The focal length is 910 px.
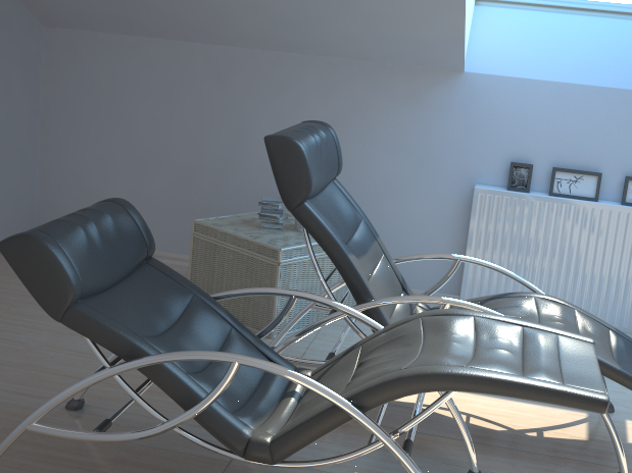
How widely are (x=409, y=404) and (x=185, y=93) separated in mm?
2829

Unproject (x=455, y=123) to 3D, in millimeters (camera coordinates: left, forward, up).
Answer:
(-894, 5738, 721)

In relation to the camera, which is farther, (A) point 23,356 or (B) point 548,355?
(A) point 23,356

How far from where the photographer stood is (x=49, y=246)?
301 centimetres

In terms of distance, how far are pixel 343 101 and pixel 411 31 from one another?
0.78 metres

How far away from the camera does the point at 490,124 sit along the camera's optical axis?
18.7ft

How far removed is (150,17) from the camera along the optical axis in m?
5.76

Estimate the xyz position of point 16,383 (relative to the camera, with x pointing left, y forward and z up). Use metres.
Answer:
(1.34, 4.14, -0.66)

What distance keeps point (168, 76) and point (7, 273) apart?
1.65m

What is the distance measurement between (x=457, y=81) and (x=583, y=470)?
2.72 meters

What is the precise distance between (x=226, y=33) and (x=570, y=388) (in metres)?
3.72

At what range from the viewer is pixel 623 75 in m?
5.50

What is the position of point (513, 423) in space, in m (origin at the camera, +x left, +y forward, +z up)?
(-0.91, 4.20, -0.86)

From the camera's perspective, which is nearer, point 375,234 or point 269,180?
point 375,234

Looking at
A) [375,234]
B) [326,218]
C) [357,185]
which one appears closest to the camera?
[326,218]

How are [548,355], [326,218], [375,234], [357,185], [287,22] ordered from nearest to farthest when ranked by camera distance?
[548,355] → [326,218] → [375,234] → [287,22] → [357,185]

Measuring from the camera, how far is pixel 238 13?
5.47 m

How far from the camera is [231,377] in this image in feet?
9.54

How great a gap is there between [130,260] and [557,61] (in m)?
3.28

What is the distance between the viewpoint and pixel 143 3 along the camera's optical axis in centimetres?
558

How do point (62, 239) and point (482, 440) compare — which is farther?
point (482, 440)

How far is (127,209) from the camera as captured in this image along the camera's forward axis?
11.9ft

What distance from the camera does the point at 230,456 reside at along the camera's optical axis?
3045 millimetres
